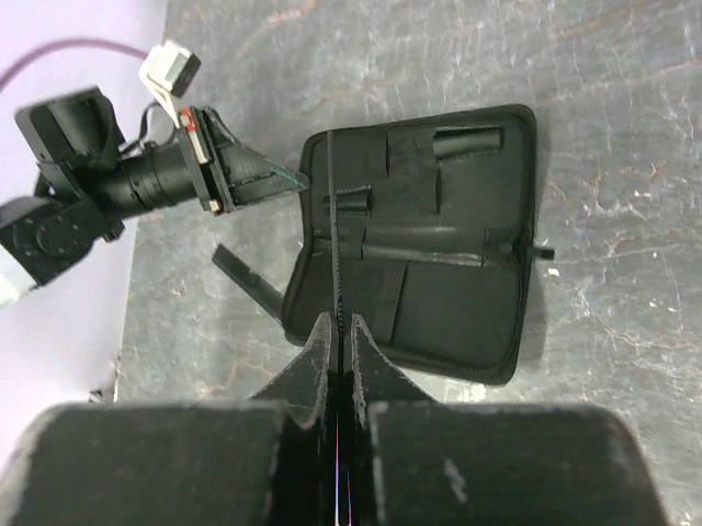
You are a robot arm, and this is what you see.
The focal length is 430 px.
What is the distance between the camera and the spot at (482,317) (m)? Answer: 0.342 metres.
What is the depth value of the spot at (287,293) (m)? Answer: 0.454 metres.
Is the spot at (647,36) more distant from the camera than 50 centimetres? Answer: No.
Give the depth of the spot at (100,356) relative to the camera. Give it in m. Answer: 0.745 metres.
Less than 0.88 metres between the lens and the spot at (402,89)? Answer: Yes.
